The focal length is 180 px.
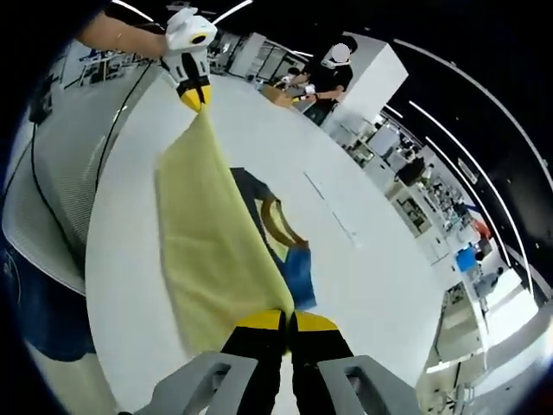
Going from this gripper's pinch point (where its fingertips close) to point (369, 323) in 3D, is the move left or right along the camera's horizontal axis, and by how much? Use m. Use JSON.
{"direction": "right", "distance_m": 0.157}

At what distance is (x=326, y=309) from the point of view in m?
0.287

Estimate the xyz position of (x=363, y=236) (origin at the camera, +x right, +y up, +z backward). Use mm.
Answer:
(232, -37, -501)

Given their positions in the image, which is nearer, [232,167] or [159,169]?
[159,169]

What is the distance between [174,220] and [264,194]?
0.678ft

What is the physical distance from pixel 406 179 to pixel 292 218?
2147mm

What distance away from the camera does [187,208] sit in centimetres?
21.0

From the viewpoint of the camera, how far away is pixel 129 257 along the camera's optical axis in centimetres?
18.2

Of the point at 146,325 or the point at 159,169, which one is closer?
the point at 146,325

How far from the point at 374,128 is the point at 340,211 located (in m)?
2.419

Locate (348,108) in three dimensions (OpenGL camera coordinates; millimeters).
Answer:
(1020, 1826, -2352)

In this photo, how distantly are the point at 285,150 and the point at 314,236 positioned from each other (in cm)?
37.0

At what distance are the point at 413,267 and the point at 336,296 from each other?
1.547 feet

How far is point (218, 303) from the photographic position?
167 millimetres

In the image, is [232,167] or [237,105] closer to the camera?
[232,167]

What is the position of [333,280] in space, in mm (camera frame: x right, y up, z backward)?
(97, -112, -341)

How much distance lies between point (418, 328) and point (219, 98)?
121.8 cm

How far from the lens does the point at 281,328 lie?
0.290 feet

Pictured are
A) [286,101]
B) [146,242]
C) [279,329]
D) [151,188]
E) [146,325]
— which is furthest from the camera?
[286,101]

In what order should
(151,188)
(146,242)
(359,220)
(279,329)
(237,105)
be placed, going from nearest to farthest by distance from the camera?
(279,329) → (146,242) → (151,188) → (359,220) → (237,105)

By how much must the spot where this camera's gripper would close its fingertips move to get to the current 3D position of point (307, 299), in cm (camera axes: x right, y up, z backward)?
(2.5, -6.5, -14.5)

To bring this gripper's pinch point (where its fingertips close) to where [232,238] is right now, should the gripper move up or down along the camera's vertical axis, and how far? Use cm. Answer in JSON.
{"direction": "up", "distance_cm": 4.3}

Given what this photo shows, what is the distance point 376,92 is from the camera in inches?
87.80

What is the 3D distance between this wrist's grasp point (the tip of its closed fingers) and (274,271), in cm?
2.8

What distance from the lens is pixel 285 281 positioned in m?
0.277

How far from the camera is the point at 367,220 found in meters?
0.584

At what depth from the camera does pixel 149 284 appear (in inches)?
7.08
